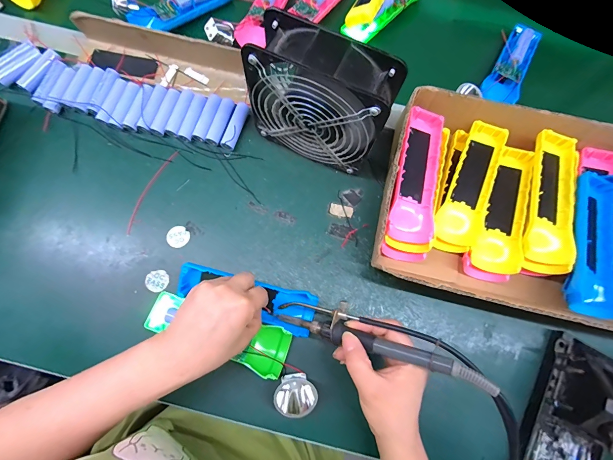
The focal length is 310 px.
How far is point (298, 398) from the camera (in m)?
0.305
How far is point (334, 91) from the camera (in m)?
0.314
